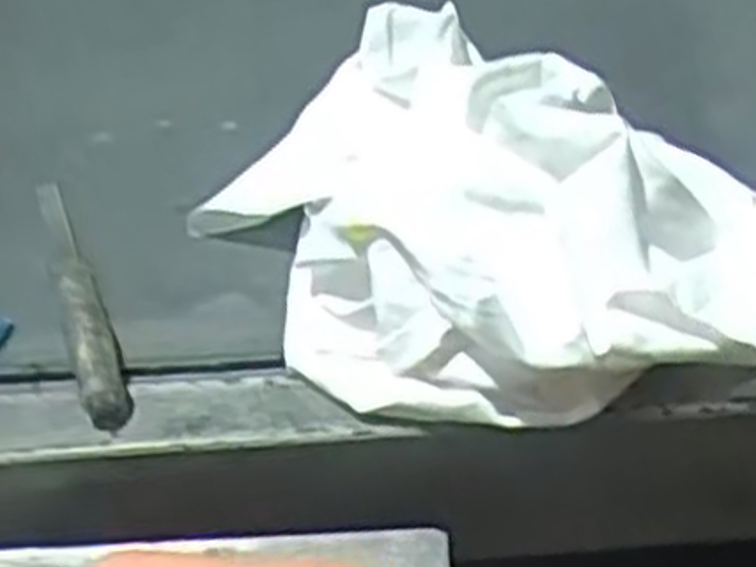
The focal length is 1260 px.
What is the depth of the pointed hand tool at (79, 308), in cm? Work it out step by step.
Opposite edges: (52, 182), (114, 432)
Actual size across the view ≈ 10.7 cm
Size in pixels = √((114 - 52)² + (432 - 182)²) = 258 px
Depth = focal length × actual size / size in pixels = 1260 × 10.7 / 258 = 52.3 cm
